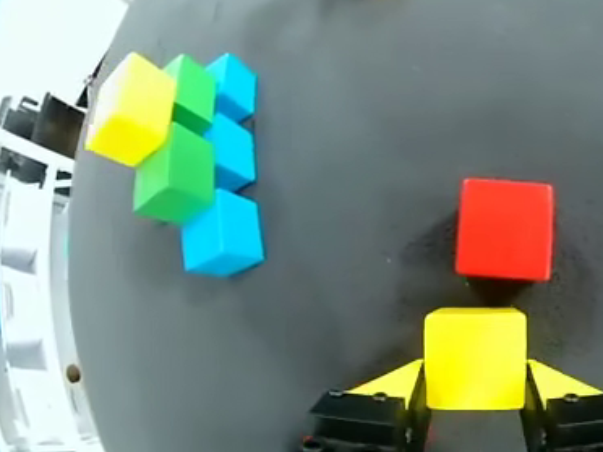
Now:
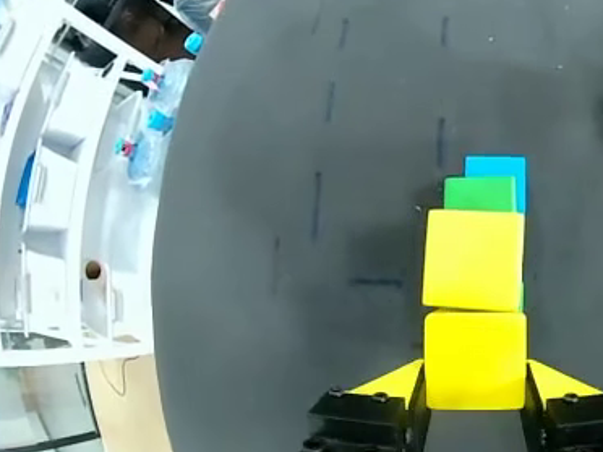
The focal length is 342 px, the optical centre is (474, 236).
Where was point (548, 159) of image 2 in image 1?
[277, 56]
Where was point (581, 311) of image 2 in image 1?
[312, 172]
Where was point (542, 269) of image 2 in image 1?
[272, 147]
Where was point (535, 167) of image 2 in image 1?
[267, 68]
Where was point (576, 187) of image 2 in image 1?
[300, 64]
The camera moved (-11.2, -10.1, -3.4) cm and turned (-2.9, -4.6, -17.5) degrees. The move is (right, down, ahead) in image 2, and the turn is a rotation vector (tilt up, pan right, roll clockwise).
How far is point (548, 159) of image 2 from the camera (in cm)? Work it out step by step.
Same point in image 1: (277, 56)
Lens distortion: too large to triangulate
Depth ~ 19.8 cm
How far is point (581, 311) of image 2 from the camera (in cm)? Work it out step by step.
Same point in image 1: (312, 172)
Lens distortion: too large to triangulate
Depth ~ 18.5 cm
